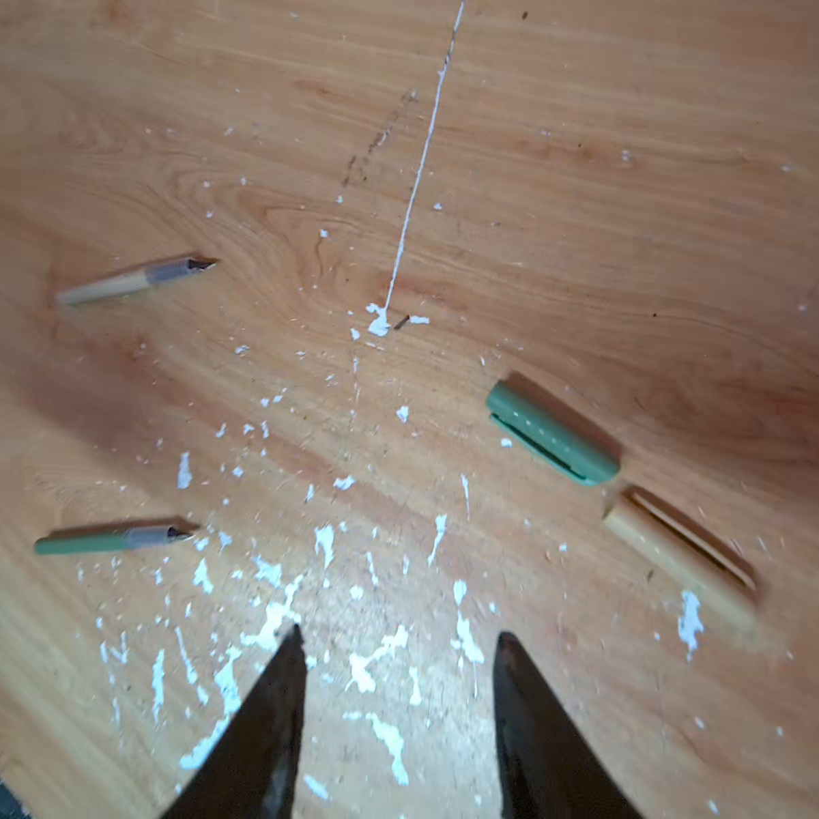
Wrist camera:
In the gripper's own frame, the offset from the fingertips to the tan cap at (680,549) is 10 cm right, 4 cm down and 7 cm forward.
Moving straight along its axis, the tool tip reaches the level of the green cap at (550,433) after 10 cm.
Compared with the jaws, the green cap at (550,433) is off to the right.
